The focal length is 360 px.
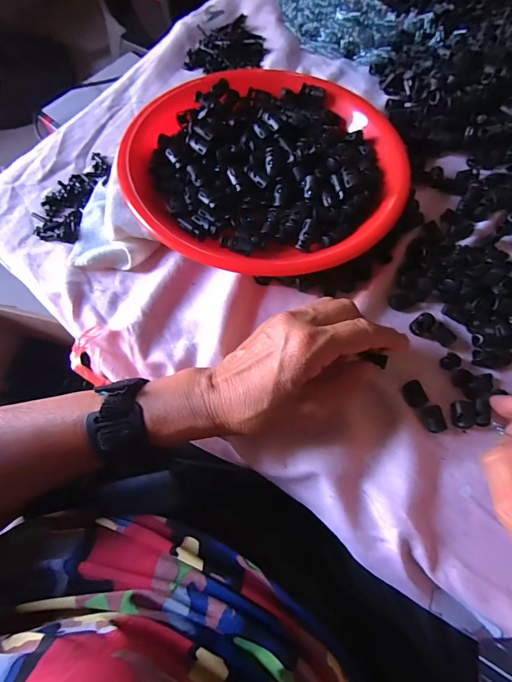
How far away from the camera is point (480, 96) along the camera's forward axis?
0.358 m

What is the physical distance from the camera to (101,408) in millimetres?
235

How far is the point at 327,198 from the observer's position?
316 millimetres

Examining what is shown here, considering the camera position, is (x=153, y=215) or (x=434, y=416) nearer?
(x=434, y=416)

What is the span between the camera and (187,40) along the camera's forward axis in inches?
16.45

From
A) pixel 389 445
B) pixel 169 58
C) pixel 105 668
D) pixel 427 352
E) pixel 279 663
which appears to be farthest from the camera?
pixel 169 58

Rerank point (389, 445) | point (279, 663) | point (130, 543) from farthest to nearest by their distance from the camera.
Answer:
point (389, 445), point (130, 543), point (279, 663)

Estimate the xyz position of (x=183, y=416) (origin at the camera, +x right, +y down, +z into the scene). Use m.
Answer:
(-0.048, 0.050, 0.237)

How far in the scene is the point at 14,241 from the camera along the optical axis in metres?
0.334

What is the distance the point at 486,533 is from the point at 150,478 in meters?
0.236

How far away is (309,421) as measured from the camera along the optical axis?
0.243 m

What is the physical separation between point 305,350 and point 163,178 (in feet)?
0.736

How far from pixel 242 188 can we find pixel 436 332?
0.208 meters

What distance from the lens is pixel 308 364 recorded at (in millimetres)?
226

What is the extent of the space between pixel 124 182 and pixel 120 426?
21.2cm

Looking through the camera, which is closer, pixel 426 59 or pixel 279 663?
pixel 279 663

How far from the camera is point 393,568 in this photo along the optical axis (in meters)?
0.249

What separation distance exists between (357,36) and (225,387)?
44.5cm

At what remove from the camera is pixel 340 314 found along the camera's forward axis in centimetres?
24.9

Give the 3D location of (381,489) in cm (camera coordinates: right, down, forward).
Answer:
(9.0, 10.6, 25.8)

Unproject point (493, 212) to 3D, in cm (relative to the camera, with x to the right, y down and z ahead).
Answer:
(22.3, -12.1, 33.9)

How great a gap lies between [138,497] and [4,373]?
632 millimetres

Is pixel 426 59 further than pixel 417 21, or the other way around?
pixel 417 21
